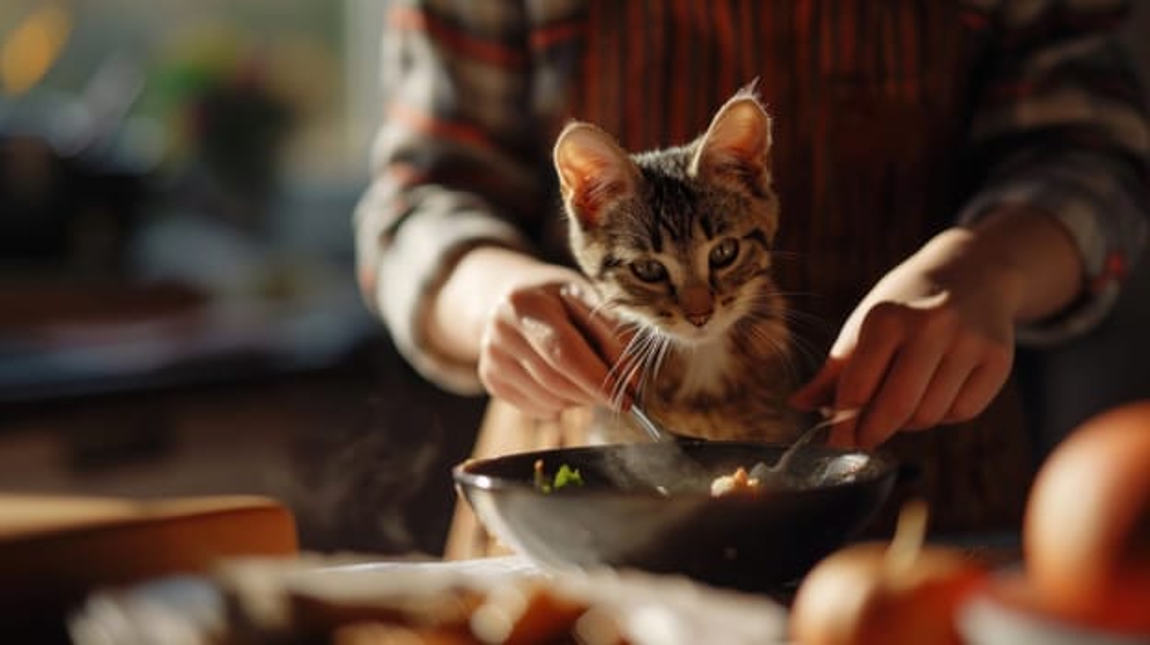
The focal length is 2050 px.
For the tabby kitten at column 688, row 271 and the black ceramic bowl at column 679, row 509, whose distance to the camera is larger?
That's the tabby kitten.
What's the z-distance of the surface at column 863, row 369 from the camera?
About 123.0 cm.
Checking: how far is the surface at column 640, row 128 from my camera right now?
150.5 cm from the camera.
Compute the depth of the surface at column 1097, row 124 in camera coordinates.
Around 158.3 cm.
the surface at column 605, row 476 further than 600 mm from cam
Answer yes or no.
Yes
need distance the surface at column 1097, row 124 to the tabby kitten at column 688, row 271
Looks like 39.6 cm.
